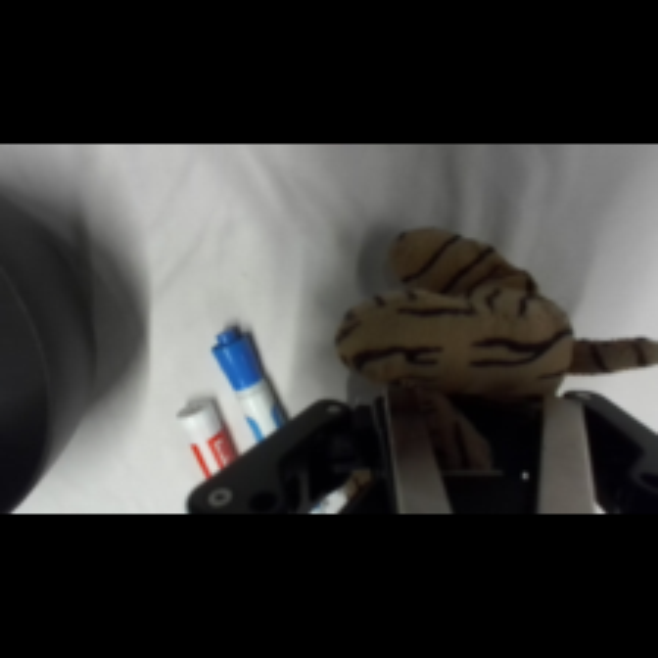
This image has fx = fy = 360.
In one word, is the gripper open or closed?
Open
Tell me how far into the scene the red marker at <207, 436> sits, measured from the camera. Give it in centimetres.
It's roughly 18.4 cm from the lens.
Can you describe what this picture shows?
A robot gripper is over a white cloth surface next to a striped brown plush toy and some markers, with a dark rounded object at the left edge.
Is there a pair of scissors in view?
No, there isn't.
